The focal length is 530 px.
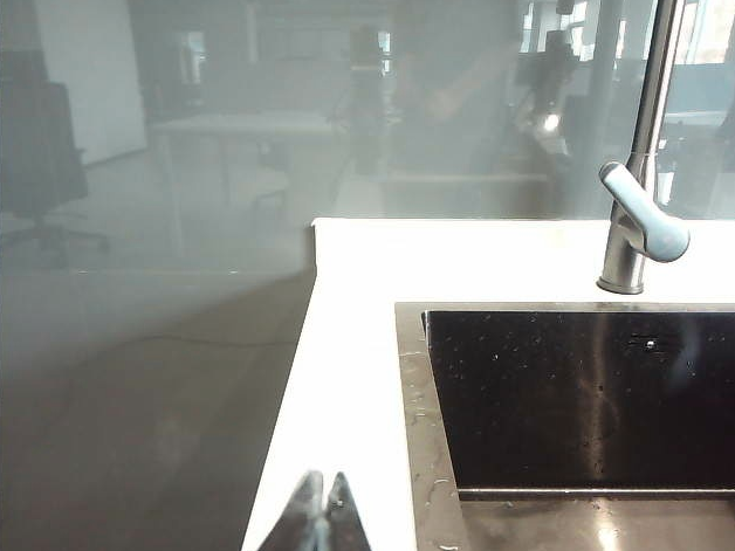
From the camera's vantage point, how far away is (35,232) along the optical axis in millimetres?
631

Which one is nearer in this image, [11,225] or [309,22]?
[309,22]

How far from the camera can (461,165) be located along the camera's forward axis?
602 millimetres

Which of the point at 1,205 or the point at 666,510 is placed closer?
the point at 666,510

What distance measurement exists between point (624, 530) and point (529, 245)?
1.013 feet

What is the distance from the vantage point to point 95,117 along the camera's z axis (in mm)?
586

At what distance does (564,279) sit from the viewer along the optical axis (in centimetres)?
60.1

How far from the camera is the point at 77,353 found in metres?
0.687

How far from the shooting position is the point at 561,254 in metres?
0.620

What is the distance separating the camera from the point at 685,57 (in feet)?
1.837

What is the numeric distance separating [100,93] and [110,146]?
5.6 centimetres

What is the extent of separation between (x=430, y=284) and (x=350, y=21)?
0.940ft

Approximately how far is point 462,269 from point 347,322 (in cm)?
20.0

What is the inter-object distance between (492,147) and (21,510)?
0.824m

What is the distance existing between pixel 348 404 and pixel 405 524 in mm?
115

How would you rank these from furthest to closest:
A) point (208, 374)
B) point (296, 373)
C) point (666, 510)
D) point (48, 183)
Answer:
point (208, 374)
point (48, 183)
point (666, 510)
point (296, 373)

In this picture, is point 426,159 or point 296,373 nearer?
point 296,373

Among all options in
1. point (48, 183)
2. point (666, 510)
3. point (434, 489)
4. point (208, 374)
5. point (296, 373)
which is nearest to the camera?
point (434, 489)

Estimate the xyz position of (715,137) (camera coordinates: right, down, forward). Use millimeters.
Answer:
(390, -155, 589)

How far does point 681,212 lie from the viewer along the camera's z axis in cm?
62.0

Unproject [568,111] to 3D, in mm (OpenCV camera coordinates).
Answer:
(220, -180, 581)

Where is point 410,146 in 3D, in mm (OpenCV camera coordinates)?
(48, -144, 595)

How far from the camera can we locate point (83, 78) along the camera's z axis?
57.2 cm
